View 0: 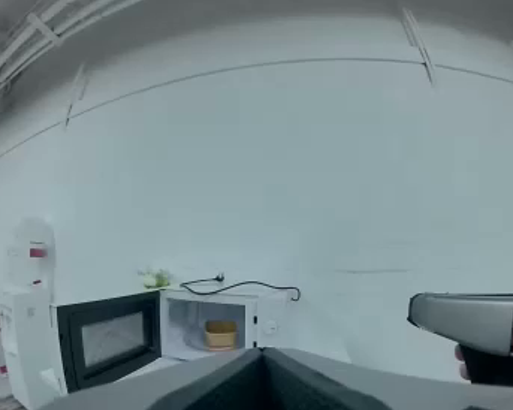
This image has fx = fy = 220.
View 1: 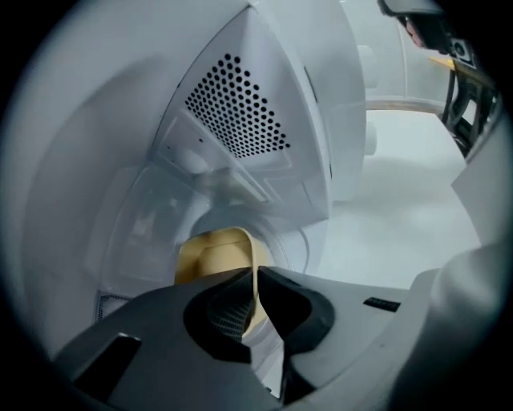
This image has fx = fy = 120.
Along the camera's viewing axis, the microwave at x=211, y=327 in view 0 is 81.2 cm out.
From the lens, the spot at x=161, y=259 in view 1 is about 21.1 cm away.
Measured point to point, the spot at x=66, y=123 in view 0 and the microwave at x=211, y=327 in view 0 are 201.1 cm apart.
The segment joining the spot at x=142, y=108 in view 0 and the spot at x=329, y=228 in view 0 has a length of 134.8 cm.
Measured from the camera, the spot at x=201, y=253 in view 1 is 18.8 cm away.
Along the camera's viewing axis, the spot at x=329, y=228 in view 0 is 94.1 cm out.
